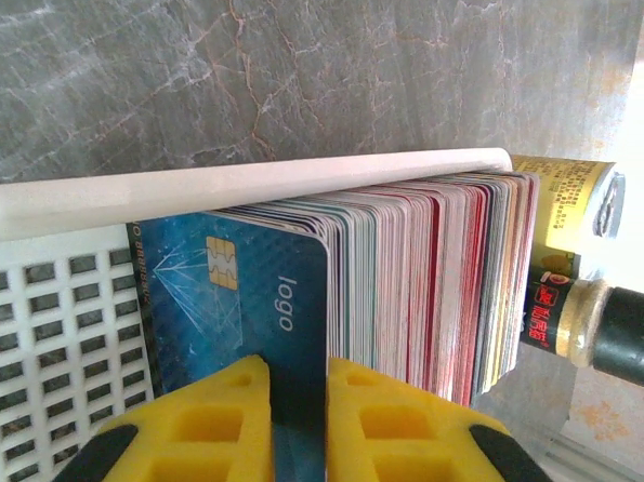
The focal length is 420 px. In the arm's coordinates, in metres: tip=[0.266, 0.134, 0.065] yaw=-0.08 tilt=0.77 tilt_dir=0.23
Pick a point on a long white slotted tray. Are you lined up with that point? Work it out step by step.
Long white slotted tray: at (38, 320)
Where the gripper would land if lowered vertically: (191, 305)
Error right in the picture ≈ -0.040 m
Error up in the picture ≈ 0.009 m, after correcting for the viewing angle (in raw pixels, the point is below the landing spot)
Picture right, in the arm's axes = (cos(yaw), sin(yaw)) = (cos(-0.08), sin(-0.08)) = (0.997, -0.080)
Picture up, in the arm's axes = (-sin(yaw), cos(yaw)) = (0.080, 0.997)
Move = error right * picture right + error up * picture up = -0.040 * (0.997, -0.080) + 0.009 * (0.080, 0.997) = (-0.039, 0.012) m
Target = tip + move = (0.266, 0.134) + (-0.039, 0.012) = (0.227, 0.146) m
Distance to move = sqrt((-0.039)^2 + 0.012^2) = 0.041 m
Lined up (within 0.02 m)? 0.041 >= 0.02, so no
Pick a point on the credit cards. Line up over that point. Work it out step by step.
Credit cards: at (428, 267)
Where the gripper would land if lowered vertically: (191, 305)
Error right in the picture ≈ 0.042 m
Error up in the picture ≈ 0.016 m
Picture right, in the arm's axes = (cos(yaw), sin(yaw)) = (cos(-0.08), sin(-0.08)) = (0.997, -0.080)
Picture up, in the arm's axes = (-sin(yaw), cos(yaw)) = (0.080, 0.997)
Move = error right * picture right + error up * picture up = 0.042 * (0.997, -0.080) + 0.016 * (0.080, 0.997) = (0.043, 0.013) m
Target = tip + move = (0.266, 0.134) + (0.043, 0.013) = (0.309, 0.147) m
Distance to move = sqrt(0.043^2 + 0.013^2) = 0.045 m
Lined up before moving (within 0.02 m)? 0.045 >= 0.02, so no
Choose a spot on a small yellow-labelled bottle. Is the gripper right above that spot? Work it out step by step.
Small yellow-labelled bottle: at (568, 288)
Where the gripper would land if lowered vertically: (191, 305)
Error right in the picture ≈ 0.142 m
Error up in the picture ≈ -0.015 m, after correcting for the viewing angle (in raw pixels, the point is above the landing spot)
Picture right, in the arm's axes = (cos(yaw), sin(yaw)) = (cos(-0.08), sin(-0.08)) = (0.997, -0.080)
Picture up, in the arm's axes = (-sin(yaw), cos(yaw)) = (0.080, 0.997)
Move = error right * picture right + error up * picture up = 0.142 * (0.997, -0.080) + (-0.015) * (0.080, 0.997) = (0.140, -0.026) m
Target = tip + move = (0.266, 0.134) + (0.140, -0.026) = (0.406, 0.108) m
Distance to move = sqrt(0.140^2 + (-0.026)^2) = 0.142 m
Lined up (within 0.02 m)? 0.142 >= 0.02, so no
